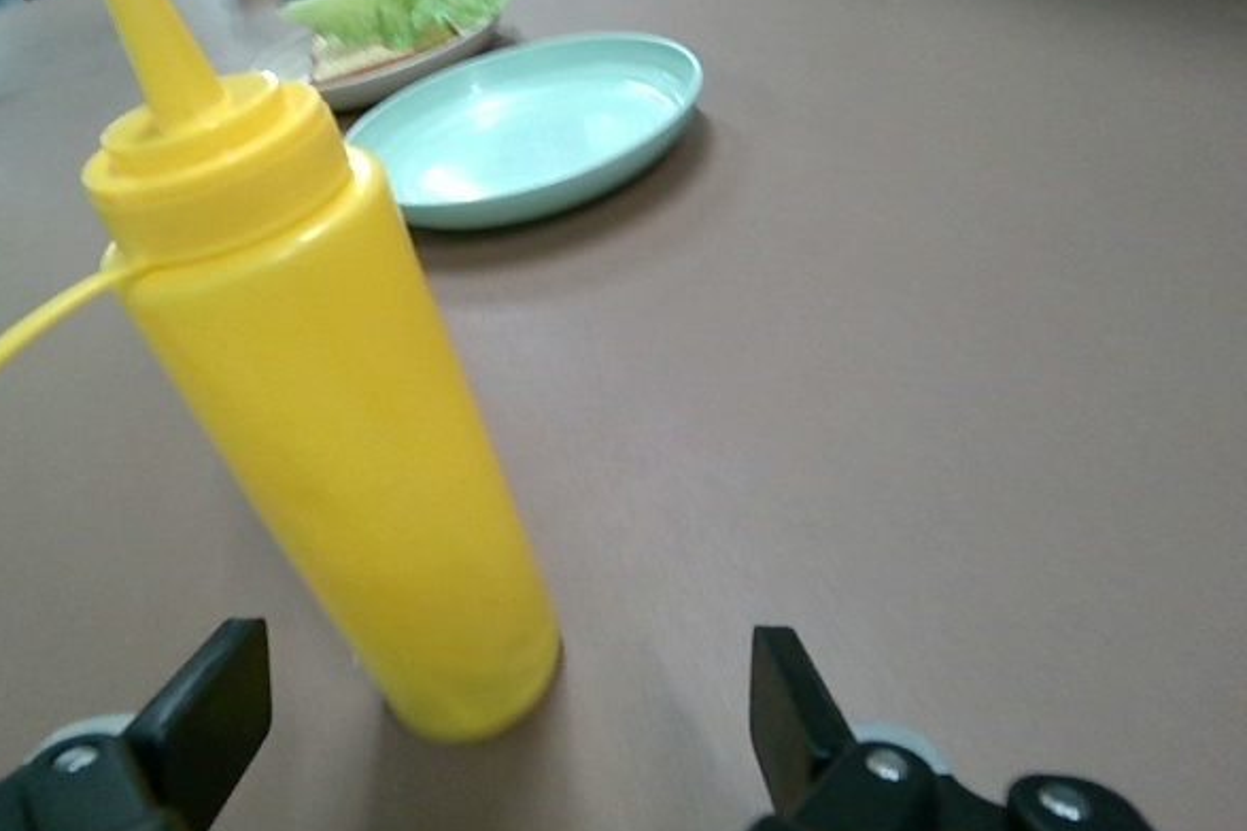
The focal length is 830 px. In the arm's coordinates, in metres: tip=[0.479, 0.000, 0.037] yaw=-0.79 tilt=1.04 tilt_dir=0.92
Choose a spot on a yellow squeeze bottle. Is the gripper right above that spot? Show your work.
Yellow squeeze bottle: at (277, 296)
Spot straight below the gripper: (568, 740)
Error right in the picture: about -0.012 m
Error up in the picture: about 0.005 m
Picture right, in the arm's axes = (cos(yaw), sin(yaw)) = (cos(-0.79), sin(-0.79)) = (0.704, -0.710)
Picture up, in the arm's axes = (-sin(yaw), cos(yaw)) = (0.710, 0.704)
Move = error right * picture right + error up * picture up = -0.012 * (0.704, -0.710) + 0.005 * (0.710, 0.704) = (-0.005, 0.012) m
Target = tip + move = (0.479, 0.000) + (-0.005, 0.012) = (0.474, 0.012) m
Length of the move = sqrt((-0.005)^2 + 0.012^2) = 0.013 m
Lined up (within 0.02 m)? 0.013 < 0.02, so yes
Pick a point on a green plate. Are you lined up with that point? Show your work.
Green plate: at (521, 132)
Spot straight below the gripper: (568, 740)
Error right in the picture: about -0.021 m
Error up in the picture: about 0.341 m
Picture right, in the arm's axes = (cos(yaw), sin(yaw)) = (cos(-0.79), sin(-0.79)) = (0.704, -0.710)
Picture up, in the arm's axes = (-sin(yaw), cos(yaw)) = (0.710, 0.704)
Move = error right * picture right + error up * picture up = -0.021 * (0.704, -0.710) + 0.341 * (0.710, 0.704) = (0.227, 0.255) m
Target = tip + move = (0.479, 0.000) + (0.227, 0.255) = (0.706, 0.255) m
Length of the move = sqrt(0.227^2 + 0.255^2) = 0.341 m
Lined up (within 0.02 m)? 0.341 >= 0.02, so no
